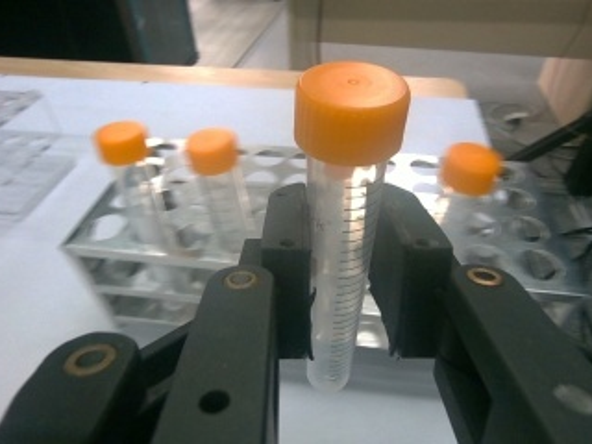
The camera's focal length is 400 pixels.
Q1. An instruction says 'move ___ from the orange cap at (350, 93) to reach the centrifuge tube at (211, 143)' in the camera's view. Which word would make it wrong, right or left?
a: left
b: right
A1. b: right

Q2. Approaching the orange cap at (350, 93) to sweep it over to the centrifuge tube: come at it from the right or left, in camera terms?
a: right
b: left
A2. a: right

Q3. With only the camera's flash lighting them and equally reflective surfaces, which should I tell someone will look dimmer, the orange cap at (350, 93) or the centrifuge tube?
a: the centrifuge tube
b: the orange cap
A3. a: the centrifuge tube

Q4. If an ultrasonic sensor beside the lens pinged both, which echo would return last: the orange cap at (350, 93) or the centrifuge tube?
a: the orange cap
b: the centrifuge tube
A4. b: the centrifuge tube

